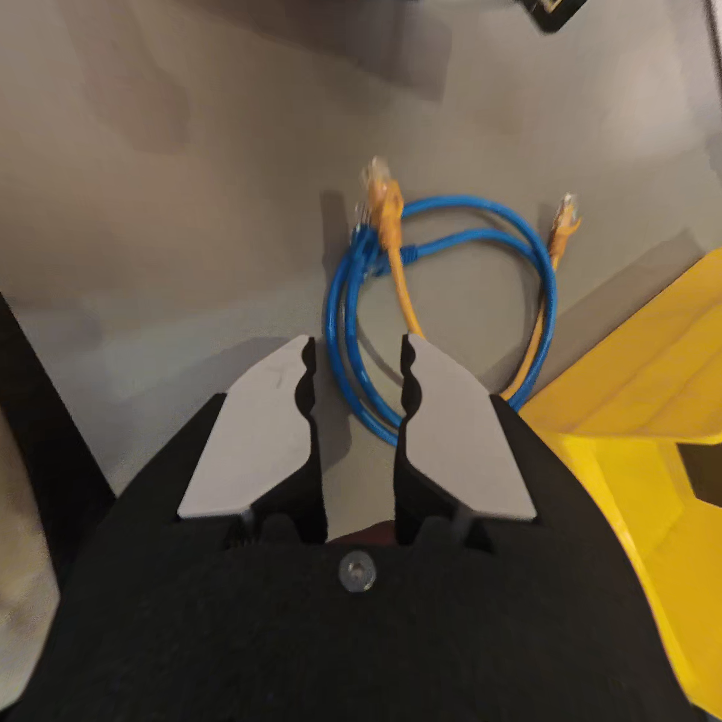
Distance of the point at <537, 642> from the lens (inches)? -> Somewhere near 1.7 inches.
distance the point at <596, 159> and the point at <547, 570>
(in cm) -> The distance is about 30.4 centimetres.
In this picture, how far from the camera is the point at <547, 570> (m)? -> 0.053 metres.
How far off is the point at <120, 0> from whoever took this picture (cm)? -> Depth: 13.7 centimetres.
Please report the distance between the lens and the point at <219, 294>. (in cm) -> Maybe 15.1 centimetres.
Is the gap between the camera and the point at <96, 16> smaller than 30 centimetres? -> Yes.
